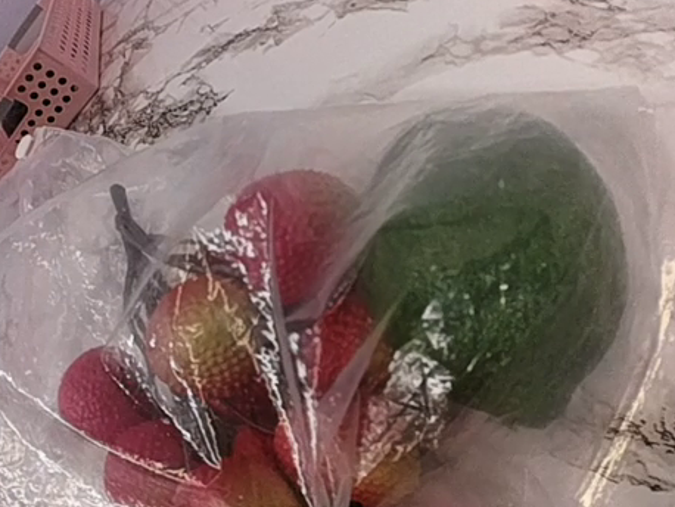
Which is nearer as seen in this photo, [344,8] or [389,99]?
[389,99]

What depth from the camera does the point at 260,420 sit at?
4.54 inches

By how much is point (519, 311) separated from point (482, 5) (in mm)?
165

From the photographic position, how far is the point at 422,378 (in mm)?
107

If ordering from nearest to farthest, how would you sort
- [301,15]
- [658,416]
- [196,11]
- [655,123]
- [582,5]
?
[658,416] → [655,123] → [582,5] → [301,15] → [196,11]

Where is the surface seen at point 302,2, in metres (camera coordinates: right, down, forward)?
(-0.021, -0.159, 0.294)

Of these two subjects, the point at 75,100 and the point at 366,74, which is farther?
the point at 75,100

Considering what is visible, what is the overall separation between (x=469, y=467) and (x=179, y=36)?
0.396m

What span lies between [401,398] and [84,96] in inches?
19.00

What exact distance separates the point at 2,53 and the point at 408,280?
776mm

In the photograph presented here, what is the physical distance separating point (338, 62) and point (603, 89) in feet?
0.444

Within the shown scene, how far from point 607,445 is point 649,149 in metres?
0.094

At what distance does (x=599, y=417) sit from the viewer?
0.410 ft

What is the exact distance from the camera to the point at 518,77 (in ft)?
0.599

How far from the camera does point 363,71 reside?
0.770ft

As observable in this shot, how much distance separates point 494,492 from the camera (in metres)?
0.121

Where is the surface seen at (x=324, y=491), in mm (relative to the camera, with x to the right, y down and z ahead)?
(-2, 47, 93)

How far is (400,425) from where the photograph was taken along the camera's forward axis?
106 millimetres

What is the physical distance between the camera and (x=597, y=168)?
0.484 ft

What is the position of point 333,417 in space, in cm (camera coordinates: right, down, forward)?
(-0.1, 3.5, 10.4)

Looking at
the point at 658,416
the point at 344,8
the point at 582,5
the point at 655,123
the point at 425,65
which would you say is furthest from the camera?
the point at 344,8

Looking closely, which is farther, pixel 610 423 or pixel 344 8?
pixel 344 8

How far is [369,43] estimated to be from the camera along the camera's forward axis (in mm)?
241
